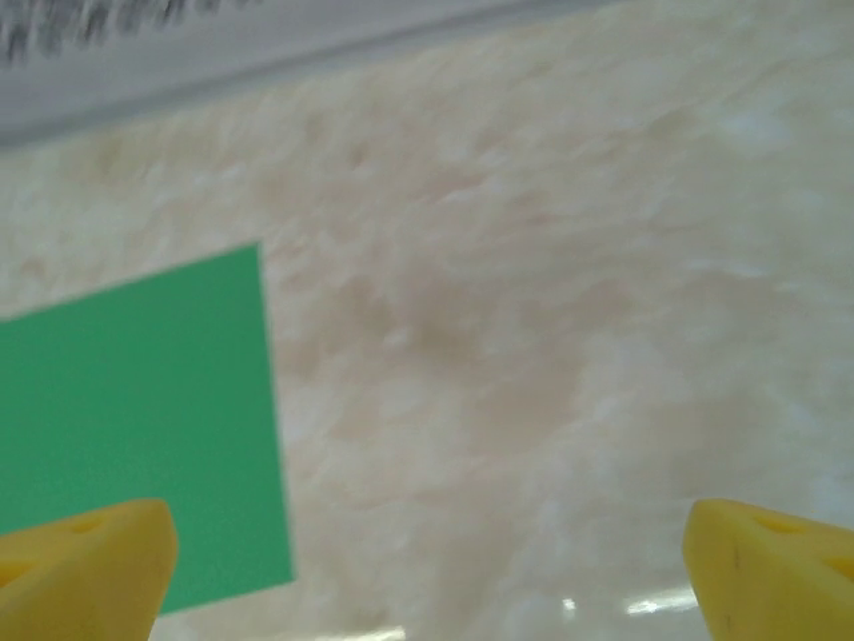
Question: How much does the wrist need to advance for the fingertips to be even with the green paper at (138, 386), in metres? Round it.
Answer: approx. 0.17 metres

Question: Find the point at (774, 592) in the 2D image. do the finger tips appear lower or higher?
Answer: higher

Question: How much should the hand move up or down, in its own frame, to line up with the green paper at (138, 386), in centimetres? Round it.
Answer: down 8 centimetres

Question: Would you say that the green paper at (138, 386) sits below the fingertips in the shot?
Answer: no

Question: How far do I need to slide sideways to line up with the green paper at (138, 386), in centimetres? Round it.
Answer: left 15 centimetres

